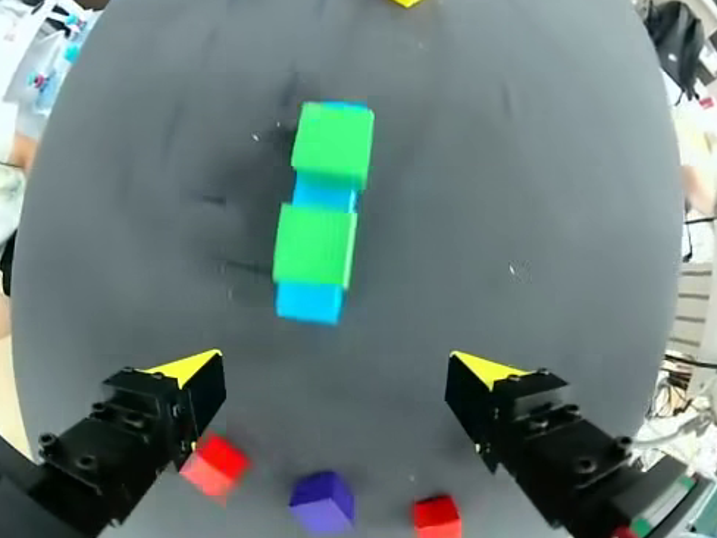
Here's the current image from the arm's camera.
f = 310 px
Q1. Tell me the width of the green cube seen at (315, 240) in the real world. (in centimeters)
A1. ~3.0 cm

